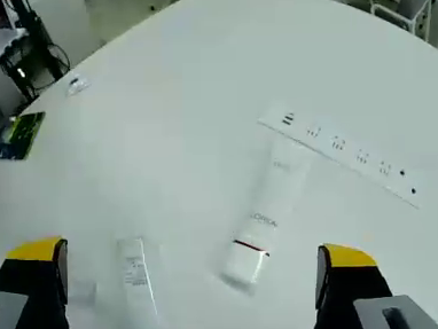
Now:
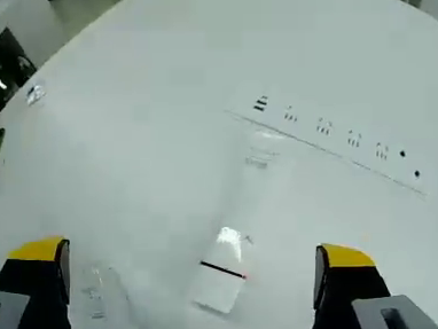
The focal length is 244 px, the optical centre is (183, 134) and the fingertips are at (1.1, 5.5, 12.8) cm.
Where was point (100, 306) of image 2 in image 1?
[141, 274]
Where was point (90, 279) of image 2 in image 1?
[134, 248]
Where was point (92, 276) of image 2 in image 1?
[136, 246]
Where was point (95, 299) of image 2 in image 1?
[138, 267]
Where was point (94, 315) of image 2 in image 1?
[134, 282]
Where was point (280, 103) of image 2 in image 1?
[304, 120]
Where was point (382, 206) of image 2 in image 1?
[381, 214]
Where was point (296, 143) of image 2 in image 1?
[315, 155]
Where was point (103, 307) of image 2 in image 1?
[144, 275]
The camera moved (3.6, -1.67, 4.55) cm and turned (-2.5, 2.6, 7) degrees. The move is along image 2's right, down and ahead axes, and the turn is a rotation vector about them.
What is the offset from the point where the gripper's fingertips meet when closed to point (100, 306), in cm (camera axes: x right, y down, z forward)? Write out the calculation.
Same point in image 1: (141, 274)
Lens distortion: too large to triangulate
Depth ≈ 15.9 cm
Right of the camera ≈ -7.0 cm
Down from the camera ≈ 14.5 cm
Offset = (right, down, depth) - fingertips = (-7.0, 14.5, 15.9) - (1.1, 5.5, 12.8) = (-8.1, 9.0, 3.1) cm
Is that point where the fingertips would close? no
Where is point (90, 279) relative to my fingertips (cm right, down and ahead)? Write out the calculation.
Same point in image 1: (134, 248)
Lens distortion: too large to triangulate
Depth ≈ 17.7 cm
Right of the camera ≈ -8.3 cm
Down from the camera ≈ 12.8 cm
Offset = (right, down, depth) - fingertips = (-8.3, 12.8, 17.7) - (1.1, 5.5, 12.8) = (-9.4, 7.3, 4.9) cm
Is that point where the fingertips would close? no
